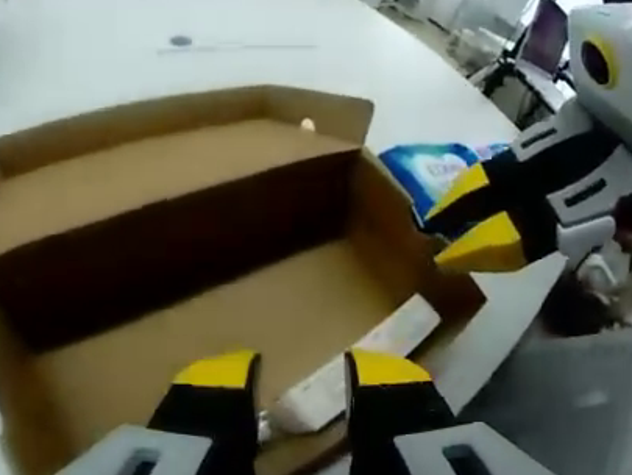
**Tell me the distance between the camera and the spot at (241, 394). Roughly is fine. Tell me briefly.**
It's about 81 millimeters away.

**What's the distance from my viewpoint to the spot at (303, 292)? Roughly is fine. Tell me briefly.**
Roughly 263 millimeters.

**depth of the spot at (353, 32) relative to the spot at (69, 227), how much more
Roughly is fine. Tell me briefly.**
521 millimeters.

